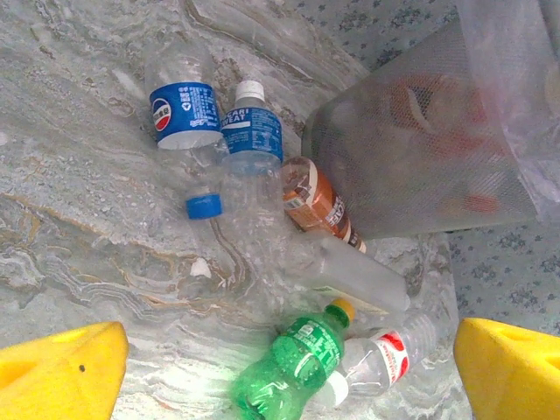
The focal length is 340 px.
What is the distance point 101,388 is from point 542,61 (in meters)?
0.321

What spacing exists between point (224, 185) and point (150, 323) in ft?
0.457

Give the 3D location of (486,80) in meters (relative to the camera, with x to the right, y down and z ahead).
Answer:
(0.157, -0.100, 0.262)

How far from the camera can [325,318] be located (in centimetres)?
35.0

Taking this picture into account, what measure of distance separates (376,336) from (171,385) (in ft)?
0.764

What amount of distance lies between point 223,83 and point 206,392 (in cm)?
31.5

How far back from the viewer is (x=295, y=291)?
39.3 cm

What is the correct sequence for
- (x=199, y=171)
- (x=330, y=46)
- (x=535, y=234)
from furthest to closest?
(x=535, y=234)
(x=330, y=46)
(x=199, y=171)

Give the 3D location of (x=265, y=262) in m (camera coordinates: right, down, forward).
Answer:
(-0.020, 0.057, 0.372)

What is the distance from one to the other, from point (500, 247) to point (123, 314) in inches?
29.77

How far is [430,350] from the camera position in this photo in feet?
1.499

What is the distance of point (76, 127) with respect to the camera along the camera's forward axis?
0.270 m

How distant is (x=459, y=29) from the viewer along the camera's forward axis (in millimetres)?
292

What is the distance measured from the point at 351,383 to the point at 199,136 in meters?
0.291

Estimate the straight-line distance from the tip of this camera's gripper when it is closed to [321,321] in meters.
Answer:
0.262

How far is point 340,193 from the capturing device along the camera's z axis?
41.7cm

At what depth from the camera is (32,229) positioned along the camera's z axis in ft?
0.774

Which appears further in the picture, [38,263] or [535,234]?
[535,234]

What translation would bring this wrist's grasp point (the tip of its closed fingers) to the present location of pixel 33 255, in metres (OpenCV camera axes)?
(-0.173, -0.004, 0.140)

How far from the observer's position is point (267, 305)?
36.1cm

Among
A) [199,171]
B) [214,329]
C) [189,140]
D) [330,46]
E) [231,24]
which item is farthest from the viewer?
[330,46]

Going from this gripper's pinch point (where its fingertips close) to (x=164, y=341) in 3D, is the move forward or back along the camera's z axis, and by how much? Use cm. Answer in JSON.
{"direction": "forward", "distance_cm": 18.8}

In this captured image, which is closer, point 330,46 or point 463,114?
point 463,114

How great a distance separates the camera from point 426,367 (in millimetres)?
553

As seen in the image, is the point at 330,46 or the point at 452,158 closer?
the point at 452,158

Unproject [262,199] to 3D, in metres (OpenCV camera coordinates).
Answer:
(-0.021, -0.010, 0.324)

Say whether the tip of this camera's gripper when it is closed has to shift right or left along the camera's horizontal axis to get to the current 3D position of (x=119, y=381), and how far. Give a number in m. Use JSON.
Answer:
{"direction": "left", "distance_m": 0.045}
